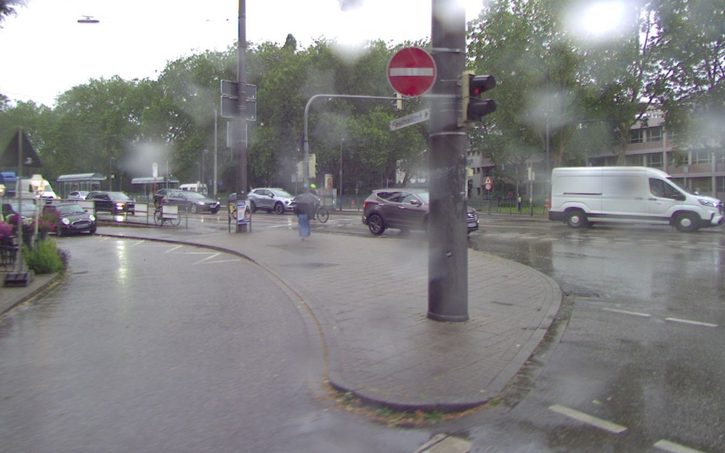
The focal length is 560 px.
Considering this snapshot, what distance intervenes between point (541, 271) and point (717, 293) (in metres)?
2.61

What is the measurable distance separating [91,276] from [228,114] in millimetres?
11246

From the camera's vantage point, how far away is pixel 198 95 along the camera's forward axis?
249ft

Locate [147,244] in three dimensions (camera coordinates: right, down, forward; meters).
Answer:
(-7.55, 0.62, 18.79)

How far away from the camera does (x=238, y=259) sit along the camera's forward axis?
536 inches

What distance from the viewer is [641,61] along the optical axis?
4461 cm

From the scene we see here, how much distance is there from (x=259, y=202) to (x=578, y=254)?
1965 centimetres

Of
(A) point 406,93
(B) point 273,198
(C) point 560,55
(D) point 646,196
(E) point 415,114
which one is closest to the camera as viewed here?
(A) point 406,93

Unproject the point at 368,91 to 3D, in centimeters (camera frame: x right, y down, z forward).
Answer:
(6, -157, 669)

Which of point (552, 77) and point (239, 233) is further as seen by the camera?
point (552, 77)

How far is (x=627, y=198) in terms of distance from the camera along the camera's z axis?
75.9ft

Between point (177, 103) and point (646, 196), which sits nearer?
point (646, 196)

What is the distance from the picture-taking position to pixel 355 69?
663 centimetres

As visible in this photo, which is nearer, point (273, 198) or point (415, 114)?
point (415, 114)

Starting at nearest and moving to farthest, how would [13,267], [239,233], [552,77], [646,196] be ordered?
[13,267] < [239,233] < [646,196] < [552,77]

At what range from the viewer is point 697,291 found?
9.21 m

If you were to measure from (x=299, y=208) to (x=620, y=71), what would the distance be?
30.6m

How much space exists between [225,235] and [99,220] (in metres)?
12.1

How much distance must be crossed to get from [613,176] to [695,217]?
302 cm

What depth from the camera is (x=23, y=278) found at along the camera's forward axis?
9.91m

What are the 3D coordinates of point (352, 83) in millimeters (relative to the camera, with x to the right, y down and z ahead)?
(-129, -1654, 6627)

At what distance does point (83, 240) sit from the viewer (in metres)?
20.7

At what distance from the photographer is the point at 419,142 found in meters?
66.9
